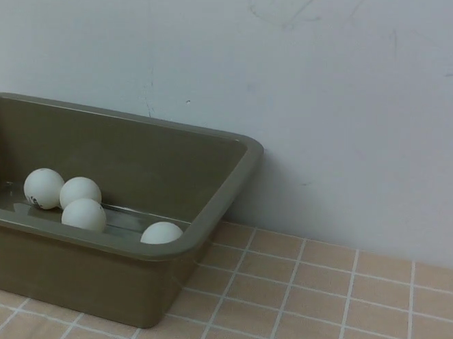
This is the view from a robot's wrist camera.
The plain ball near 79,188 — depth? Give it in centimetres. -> It's 58.7 centimetres away.
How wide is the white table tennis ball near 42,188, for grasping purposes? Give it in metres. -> 0.034 metres or so.
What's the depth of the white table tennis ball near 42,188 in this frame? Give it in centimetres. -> About 60.0 centimetres.
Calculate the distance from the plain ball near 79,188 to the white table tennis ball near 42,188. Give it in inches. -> That's roughly 1.6 inches.
